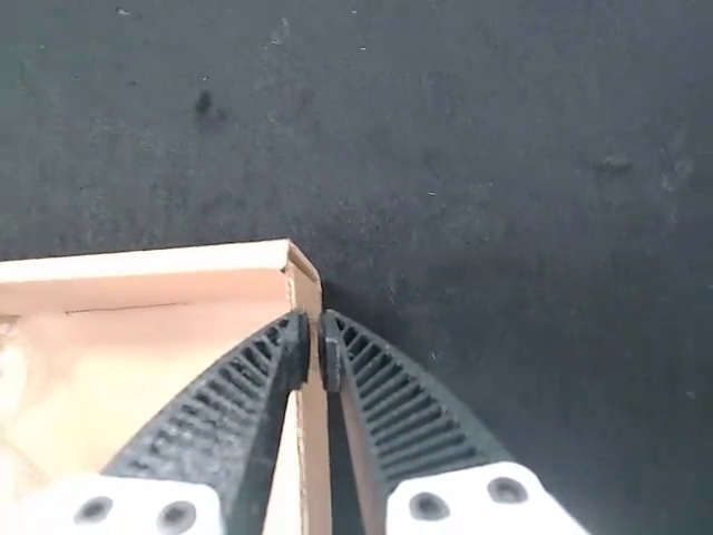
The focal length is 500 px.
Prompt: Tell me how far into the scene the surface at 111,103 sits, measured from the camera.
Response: About 234 millimeters.

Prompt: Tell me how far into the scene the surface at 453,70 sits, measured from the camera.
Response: About 210 millimeters.

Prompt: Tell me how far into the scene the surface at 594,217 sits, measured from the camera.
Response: About 185 millimeters.

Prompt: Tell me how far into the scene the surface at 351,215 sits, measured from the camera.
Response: About 201 millimeters.

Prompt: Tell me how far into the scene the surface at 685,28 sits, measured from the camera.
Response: About 199 millimeters.

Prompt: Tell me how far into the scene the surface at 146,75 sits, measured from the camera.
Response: About 235 millimeters.

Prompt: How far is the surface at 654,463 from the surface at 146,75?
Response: About 254 millimeters.

